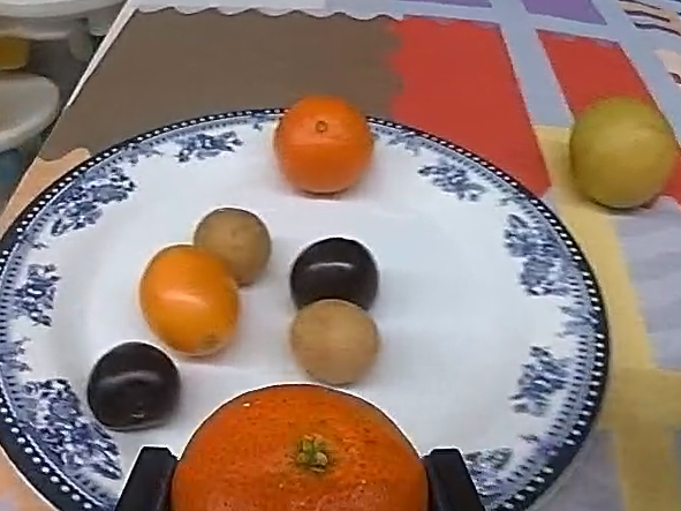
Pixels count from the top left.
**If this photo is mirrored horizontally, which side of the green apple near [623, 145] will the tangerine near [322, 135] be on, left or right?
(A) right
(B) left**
A

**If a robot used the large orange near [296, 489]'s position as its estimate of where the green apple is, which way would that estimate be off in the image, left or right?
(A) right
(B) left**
B

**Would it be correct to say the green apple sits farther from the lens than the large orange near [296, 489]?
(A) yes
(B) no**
A

